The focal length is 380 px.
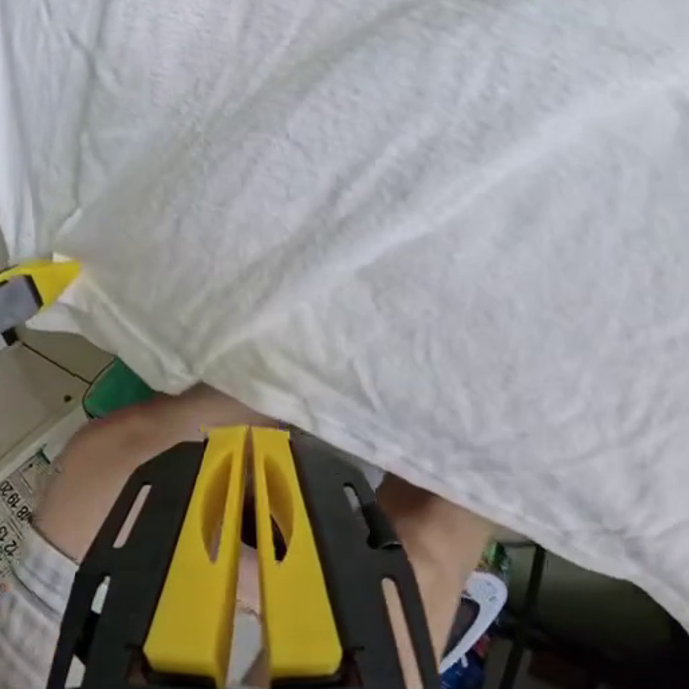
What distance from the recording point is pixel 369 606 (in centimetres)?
6.1

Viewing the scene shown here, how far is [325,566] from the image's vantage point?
0.225 feet

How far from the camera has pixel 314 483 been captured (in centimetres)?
9.1

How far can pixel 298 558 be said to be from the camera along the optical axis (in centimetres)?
6.9

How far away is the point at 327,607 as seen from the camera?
59 mm

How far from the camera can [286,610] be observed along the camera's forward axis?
0.187 feet

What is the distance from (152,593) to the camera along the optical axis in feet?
0.176

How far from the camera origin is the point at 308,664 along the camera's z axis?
0.048m

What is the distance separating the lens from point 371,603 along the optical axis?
62 mm

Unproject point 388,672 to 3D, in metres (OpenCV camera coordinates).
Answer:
(0.011, 0.054, 0.049)
